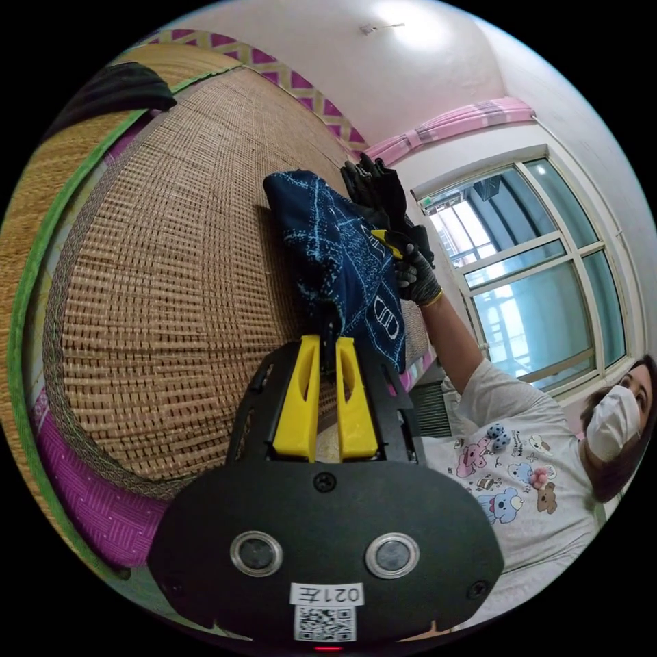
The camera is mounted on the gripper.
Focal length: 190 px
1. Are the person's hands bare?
No, they're gloved.
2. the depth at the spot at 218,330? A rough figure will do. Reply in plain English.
That's 13 centimetres.
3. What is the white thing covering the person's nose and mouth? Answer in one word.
Mask
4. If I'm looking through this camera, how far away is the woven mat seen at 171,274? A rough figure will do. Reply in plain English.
Somewhere near 11 centimetres.
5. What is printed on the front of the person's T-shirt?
It has colorful cartoon animals, including bears, printed on it.
